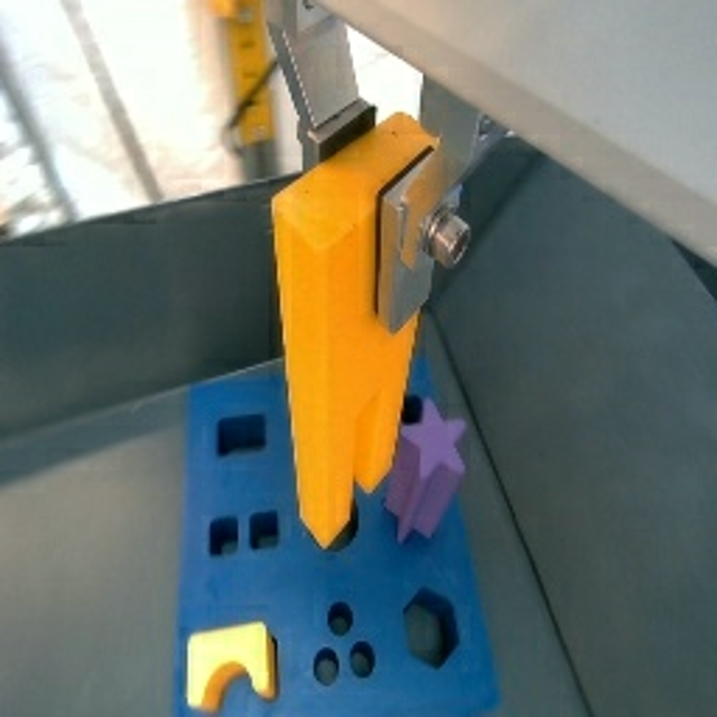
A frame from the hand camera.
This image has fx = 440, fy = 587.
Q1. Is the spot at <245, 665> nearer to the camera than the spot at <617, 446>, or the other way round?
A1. spot at <245, 665>

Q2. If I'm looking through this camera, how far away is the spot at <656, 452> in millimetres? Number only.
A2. 341

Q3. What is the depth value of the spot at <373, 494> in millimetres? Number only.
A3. 370

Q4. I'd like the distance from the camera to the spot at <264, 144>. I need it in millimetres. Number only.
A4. 421

